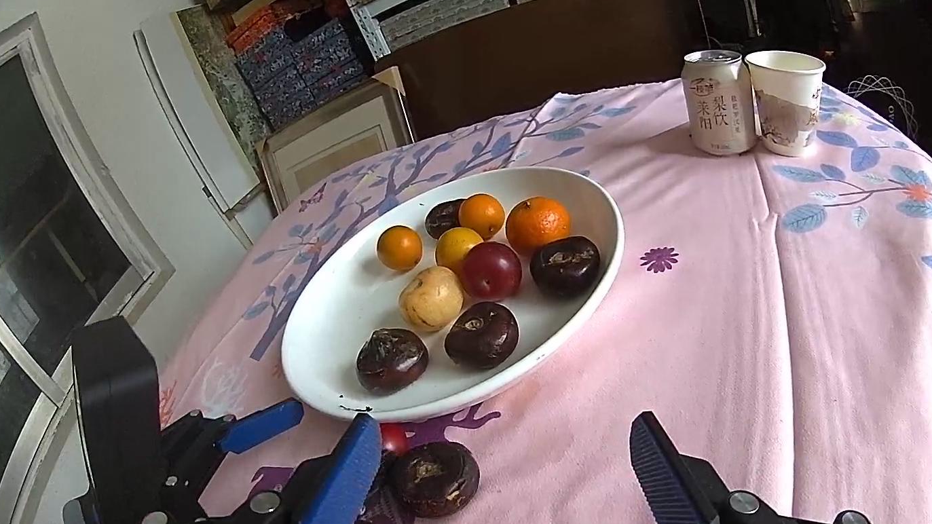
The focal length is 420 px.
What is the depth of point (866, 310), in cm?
16.6
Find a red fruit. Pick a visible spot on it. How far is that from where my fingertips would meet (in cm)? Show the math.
Where the fingertips would meet: pixel (510, 426), depth ≈ 12.9 cm
Red fruit: pixel (491, 272), depth ≈ 25.3 cm
Forward = object depth - fingertip depth = 25.3 - 12.9 = 12.4 cm
Right of the fingertips ≈ -1.1 cm
Down from the fingertips ≈ -6.0 cm
Distance = √(forward² + right² + down²) = √(12.4² + (-1.1)² + (-6.0)²) = 13.8 cm
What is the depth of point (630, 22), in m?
0.839
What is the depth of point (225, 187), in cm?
121.4
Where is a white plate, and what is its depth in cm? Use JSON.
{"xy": [351, 296], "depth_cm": 34.0}
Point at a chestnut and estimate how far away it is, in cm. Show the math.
Location: (483, 336)
Opposite edges: (457, 362), (509, 310)
Size in pixels = √((509 - 457)² + (362 - 310)²) = 74 px
Actual size ≈ 4.1 cm
Distance from the camera = focal length · actual size / size in pixels = 420 · 4.1 / 74 = 23.3 cm
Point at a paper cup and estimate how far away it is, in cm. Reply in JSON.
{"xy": [785, 79], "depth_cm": 23.8}
